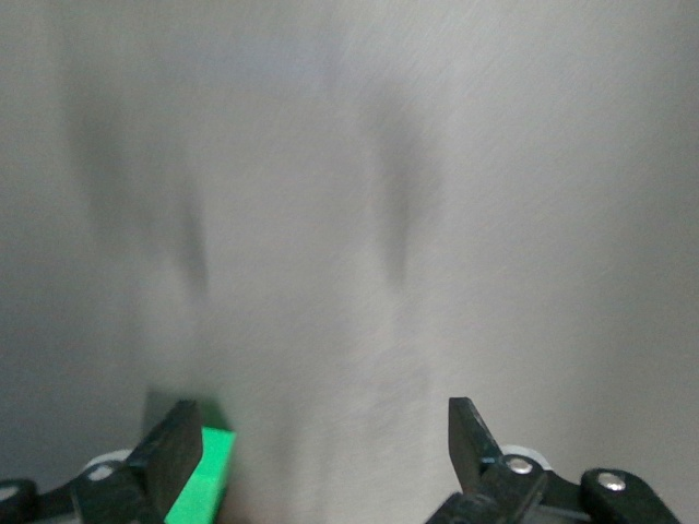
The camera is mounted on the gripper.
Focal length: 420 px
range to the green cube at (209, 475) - 18.8 cm
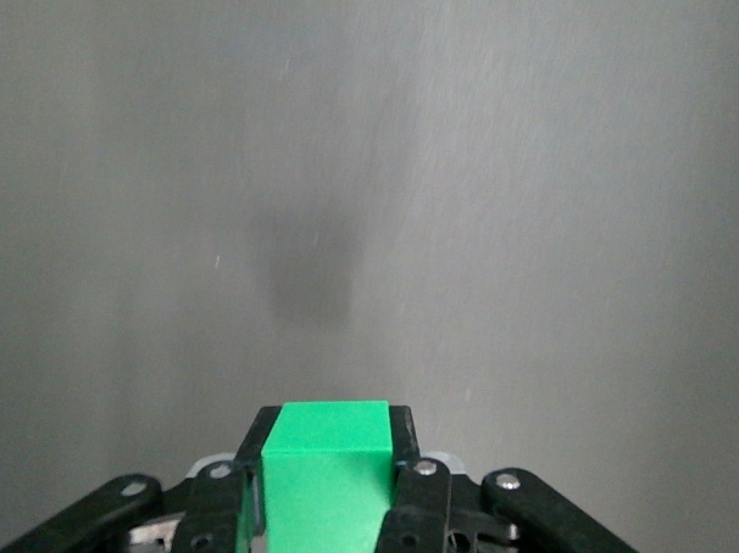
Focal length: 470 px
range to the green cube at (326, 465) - 12.2 cm
